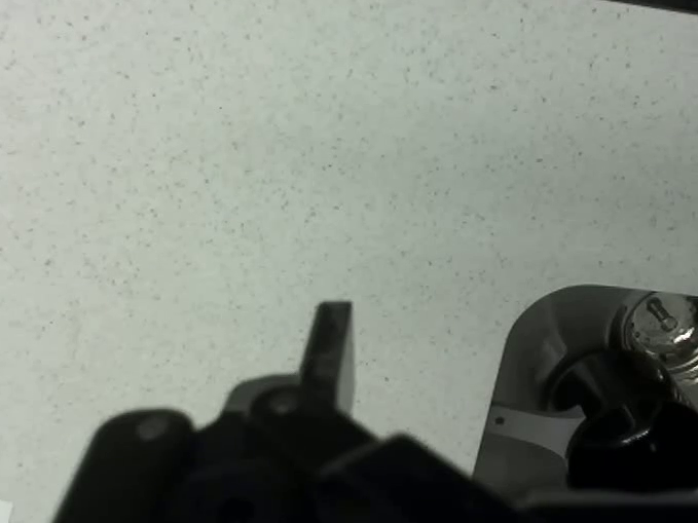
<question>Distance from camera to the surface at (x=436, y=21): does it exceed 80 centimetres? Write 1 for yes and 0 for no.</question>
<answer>0</answer>
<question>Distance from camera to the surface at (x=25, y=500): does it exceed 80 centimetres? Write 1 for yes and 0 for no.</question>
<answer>0</answer>
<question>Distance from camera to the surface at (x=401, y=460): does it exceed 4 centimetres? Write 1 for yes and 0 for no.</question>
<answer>1</answer>
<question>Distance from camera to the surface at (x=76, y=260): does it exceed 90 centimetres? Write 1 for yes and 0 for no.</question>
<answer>0</answer>
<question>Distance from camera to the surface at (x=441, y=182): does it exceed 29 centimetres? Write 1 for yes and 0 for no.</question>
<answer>1</answer>
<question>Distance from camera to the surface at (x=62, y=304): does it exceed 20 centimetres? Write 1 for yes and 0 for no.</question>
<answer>1</answer>
